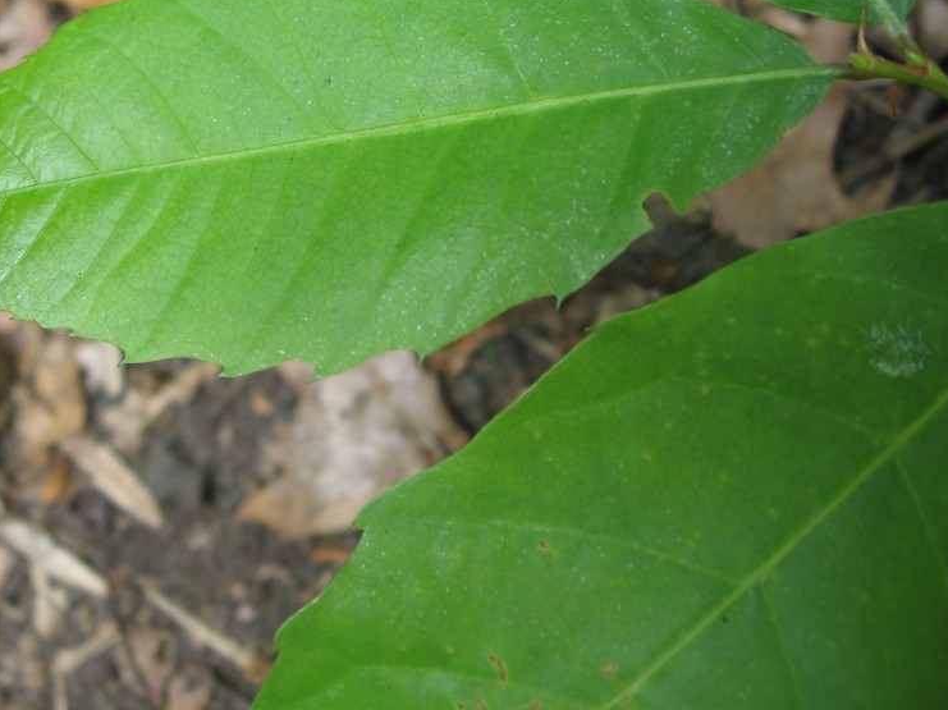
How far back from the lens is the pale dry wood fragment at (114, 479)? Tell me briefly. Answer: It's about 300 millimeters away.
Which is at a greater distance from the camera, pixel (187, 329) or pixel (348, 491)? Tell me briefly. Answer: Pixel (348, 491) is farther.
Pixel (133, 85) — depth? Tell me briefly. Answer: I'd estimate 186 millimeters.
I need the actual distance from the pale dry wood fragment at (114, 479) to pixel (497, 3), not the on-screen one. Tell me briefly. Answer: ~159 millimeters
Give me the direct distance from pixel (133, 85) to pixel (348, 491). Tell me briefly. Answer: Best guess: 126 millimeters.
